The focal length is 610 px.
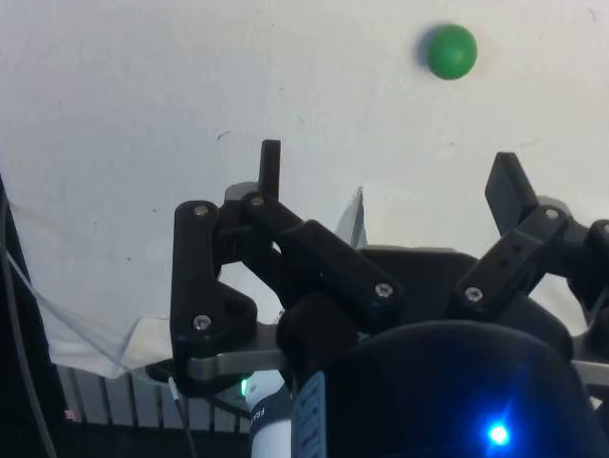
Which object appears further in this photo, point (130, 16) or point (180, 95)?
point (180, 95)

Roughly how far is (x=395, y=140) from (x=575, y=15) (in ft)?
0.61

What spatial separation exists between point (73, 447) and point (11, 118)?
2.026 ft

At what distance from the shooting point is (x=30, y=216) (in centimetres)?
68.4

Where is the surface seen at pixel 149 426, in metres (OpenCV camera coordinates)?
(-0.249, 0.318, 0.986)

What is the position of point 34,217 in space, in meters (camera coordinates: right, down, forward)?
(-0.299, -0.013, 0.685)

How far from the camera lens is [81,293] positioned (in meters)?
0.77

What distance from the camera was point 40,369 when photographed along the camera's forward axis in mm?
863

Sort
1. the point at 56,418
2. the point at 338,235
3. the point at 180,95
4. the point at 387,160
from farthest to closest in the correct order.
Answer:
1. the point at 56,418
2. the point at 338,235
3. the point at 387,160
4. the point at 180,95

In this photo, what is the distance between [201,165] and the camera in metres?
0.63

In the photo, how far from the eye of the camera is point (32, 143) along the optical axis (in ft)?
2.03

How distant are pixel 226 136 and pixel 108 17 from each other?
147 mm

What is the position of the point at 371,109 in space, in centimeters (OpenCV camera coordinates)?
(6.4, -11.3, 58.5)

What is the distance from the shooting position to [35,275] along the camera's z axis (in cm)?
74.8

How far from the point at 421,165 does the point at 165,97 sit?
10.33 inches

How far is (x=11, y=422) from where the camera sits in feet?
2.92

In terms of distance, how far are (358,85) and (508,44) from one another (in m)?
0.13

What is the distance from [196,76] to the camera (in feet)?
1.86

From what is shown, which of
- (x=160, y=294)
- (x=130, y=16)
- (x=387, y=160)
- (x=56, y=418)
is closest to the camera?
(x=130, y=16)

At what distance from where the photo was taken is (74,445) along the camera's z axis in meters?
1.00

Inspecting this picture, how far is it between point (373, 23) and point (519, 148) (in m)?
0.20

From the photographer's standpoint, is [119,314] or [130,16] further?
[119,314]

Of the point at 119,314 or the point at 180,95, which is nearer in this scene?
the point at 180,95
